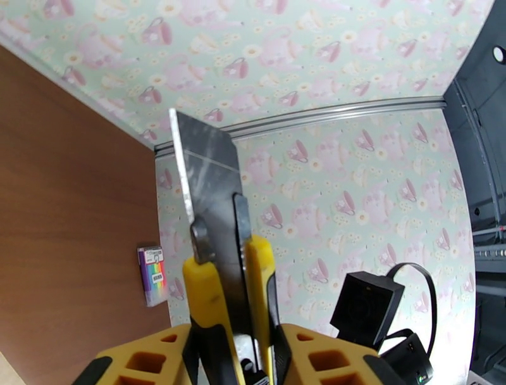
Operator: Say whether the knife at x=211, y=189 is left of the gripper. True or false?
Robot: true
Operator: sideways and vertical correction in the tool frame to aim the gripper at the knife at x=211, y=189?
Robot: Move 0.011 metres left and 0.051 metres up.
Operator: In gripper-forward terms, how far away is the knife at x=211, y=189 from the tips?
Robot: That'd be 0.013 metres.
